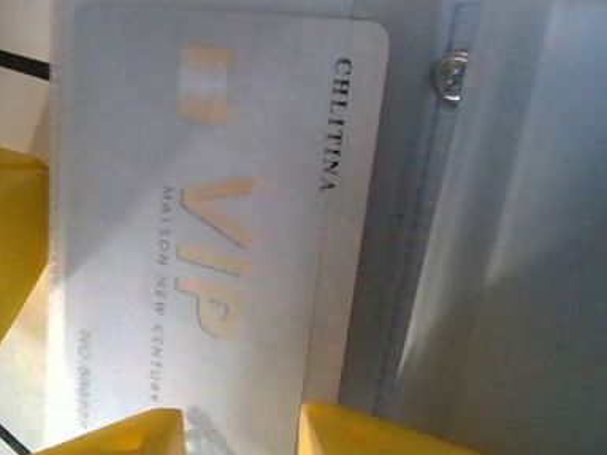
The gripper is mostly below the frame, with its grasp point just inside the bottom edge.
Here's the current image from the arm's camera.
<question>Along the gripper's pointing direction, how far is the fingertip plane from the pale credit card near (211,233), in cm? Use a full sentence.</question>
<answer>The gripper's remaining advance to be level with the pale credit card near (211,233) is 1.3 cm.</answer>
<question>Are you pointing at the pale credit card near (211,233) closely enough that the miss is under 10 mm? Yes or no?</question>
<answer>no</answer>
